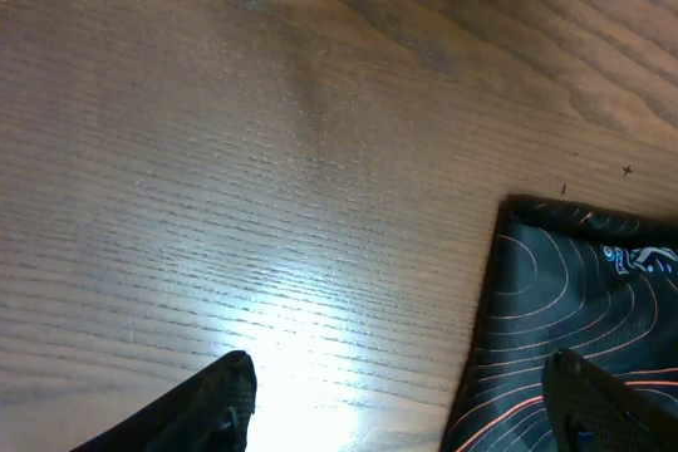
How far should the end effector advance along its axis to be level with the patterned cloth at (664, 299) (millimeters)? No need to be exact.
132
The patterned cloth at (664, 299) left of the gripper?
no
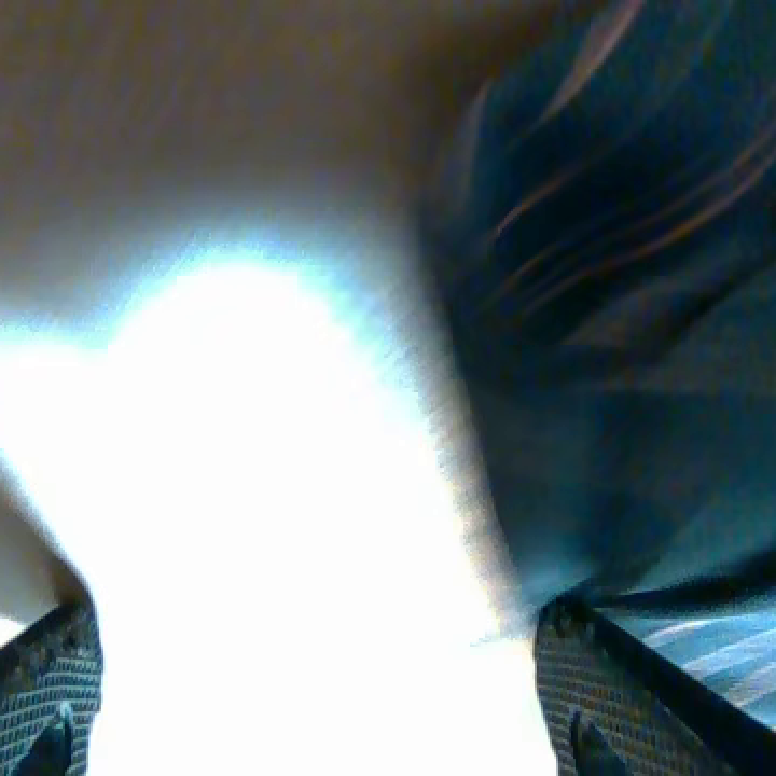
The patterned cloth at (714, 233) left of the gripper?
no
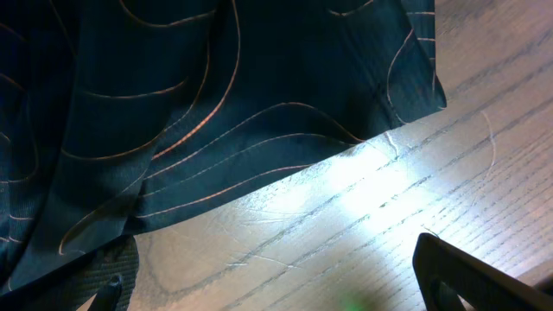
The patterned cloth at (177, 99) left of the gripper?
yes
